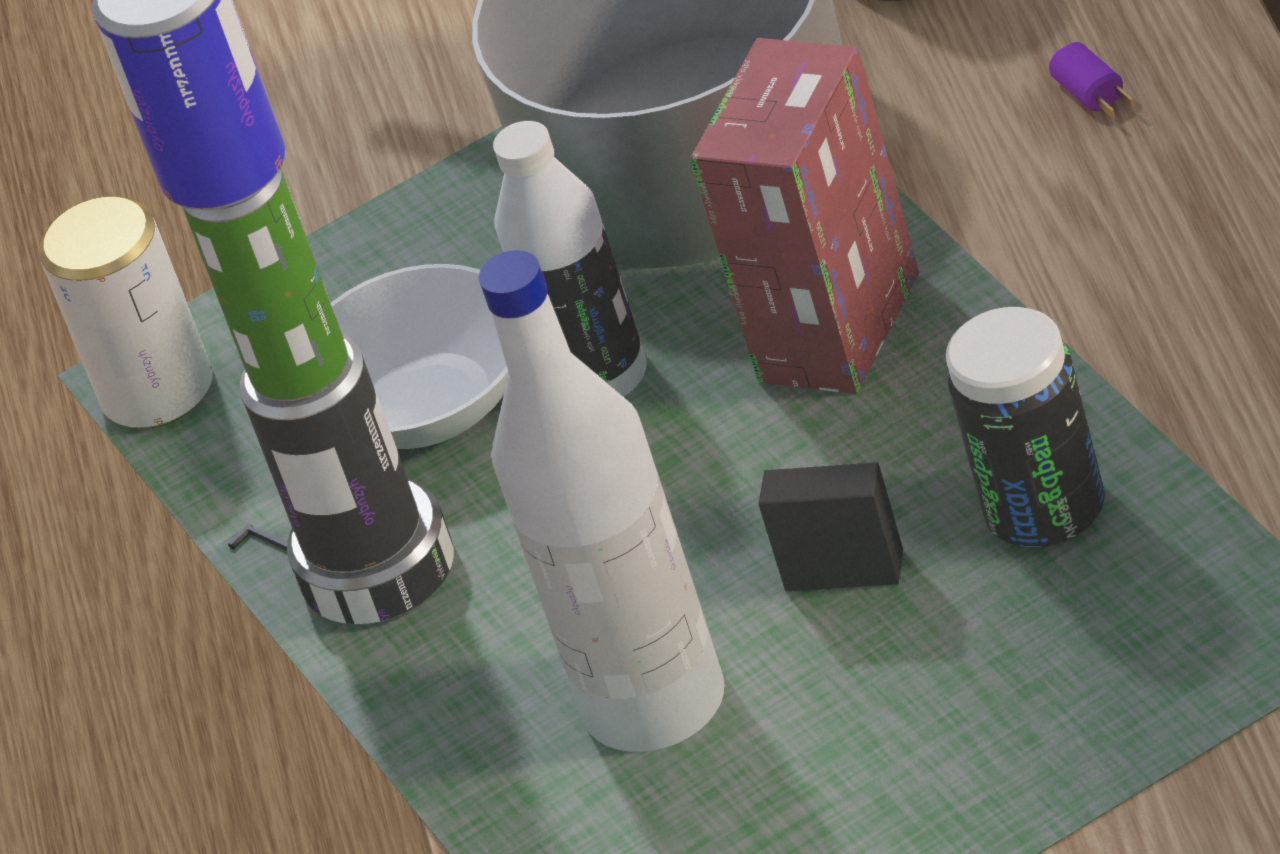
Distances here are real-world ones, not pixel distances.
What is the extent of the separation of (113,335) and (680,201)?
12.60 inches

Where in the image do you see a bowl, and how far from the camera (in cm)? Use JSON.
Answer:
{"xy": [426, 349], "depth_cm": 317.3}

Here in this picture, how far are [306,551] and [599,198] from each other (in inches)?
11.23

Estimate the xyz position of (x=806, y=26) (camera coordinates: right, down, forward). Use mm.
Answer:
(91, -219, 3134)

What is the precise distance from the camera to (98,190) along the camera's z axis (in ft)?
15.062

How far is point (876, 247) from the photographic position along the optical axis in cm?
307.5

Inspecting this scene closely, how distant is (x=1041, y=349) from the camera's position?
2887 millimetres

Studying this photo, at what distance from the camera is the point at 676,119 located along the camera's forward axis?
310.9 centimetres

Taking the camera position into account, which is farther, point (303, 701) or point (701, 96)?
point (303, 701)

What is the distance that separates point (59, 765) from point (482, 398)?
3.692 feet

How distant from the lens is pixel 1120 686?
2874 mm

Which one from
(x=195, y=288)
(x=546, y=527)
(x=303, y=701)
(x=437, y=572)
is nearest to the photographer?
(x=546, y=527)

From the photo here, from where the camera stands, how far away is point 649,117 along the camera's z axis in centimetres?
310.6

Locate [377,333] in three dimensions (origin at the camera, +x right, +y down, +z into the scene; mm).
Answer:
(-146, -52, 3173)

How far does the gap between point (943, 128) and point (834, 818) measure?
20.45 inches

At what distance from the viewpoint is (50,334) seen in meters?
4.475

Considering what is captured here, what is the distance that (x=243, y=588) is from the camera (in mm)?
3078

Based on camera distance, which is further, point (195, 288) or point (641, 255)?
point (195, 288)
